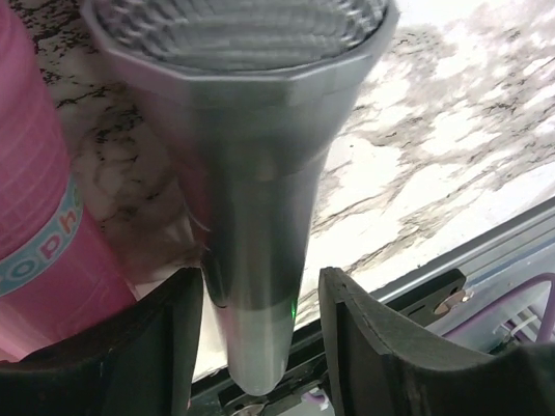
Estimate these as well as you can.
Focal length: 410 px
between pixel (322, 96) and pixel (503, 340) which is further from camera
Pixel (503, 340) lies farther out.

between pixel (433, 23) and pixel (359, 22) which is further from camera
Pixel (433, 23) lies farther out.

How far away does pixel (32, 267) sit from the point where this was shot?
I'd estimate 7.3 centimeters.

